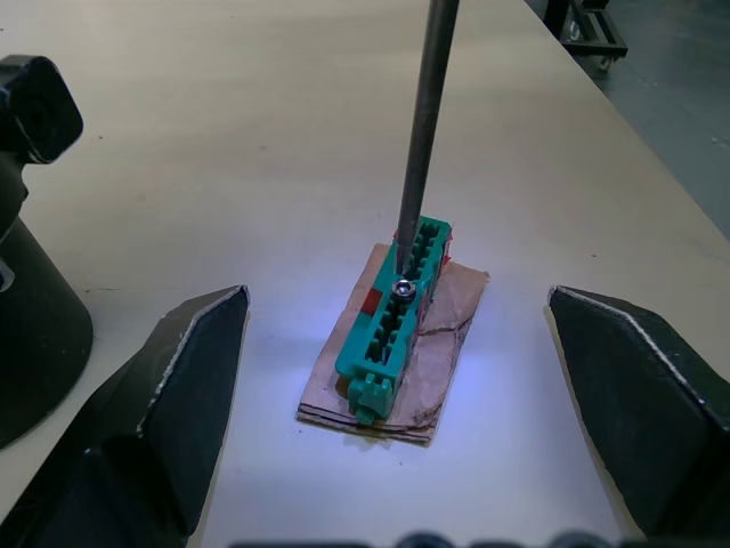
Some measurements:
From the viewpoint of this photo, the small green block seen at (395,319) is 4 inches away.
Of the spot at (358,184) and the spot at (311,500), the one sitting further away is the spot at (358,184).
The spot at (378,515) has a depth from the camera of 3 inches.
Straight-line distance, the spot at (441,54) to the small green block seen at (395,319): 2 inches.
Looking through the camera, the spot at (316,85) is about 7 inches away.
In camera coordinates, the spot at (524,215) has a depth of 5 inches.
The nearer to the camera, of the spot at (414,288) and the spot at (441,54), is the spot at (441,54).
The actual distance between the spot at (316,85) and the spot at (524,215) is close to 4 inches.
